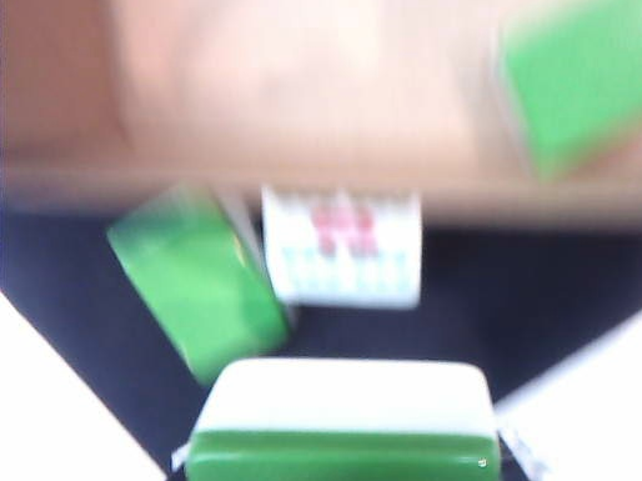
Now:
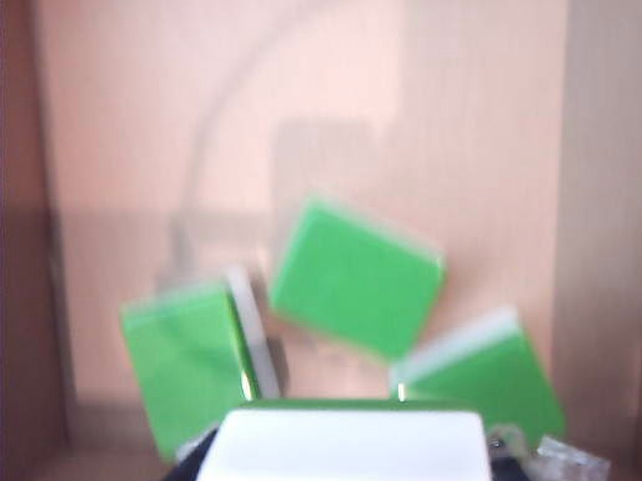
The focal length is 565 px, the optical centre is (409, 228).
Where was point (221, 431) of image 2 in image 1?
on the gripper
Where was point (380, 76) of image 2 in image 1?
out of view
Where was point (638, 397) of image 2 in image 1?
out of view
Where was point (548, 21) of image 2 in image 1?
out of view
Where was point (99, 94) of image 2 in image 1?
out of view
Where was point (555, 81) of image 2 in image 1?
out of view
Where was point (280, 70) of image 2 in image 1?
out of view
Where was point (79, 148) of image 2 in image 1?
out of view
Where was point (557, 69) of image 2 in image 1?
out of view
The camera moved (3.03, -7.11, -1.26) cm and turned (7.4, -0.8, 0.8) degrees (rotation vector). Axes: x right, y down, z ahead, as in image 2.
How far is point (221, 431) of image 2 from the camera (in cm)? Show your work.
In image 1: it moves with the camera, so can't triangulate
Depth: about 9.1 cm
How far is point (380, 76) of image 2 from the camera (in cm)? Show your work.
In image 1: out of view, so can't triangulate
Depth: about 17.2 cm
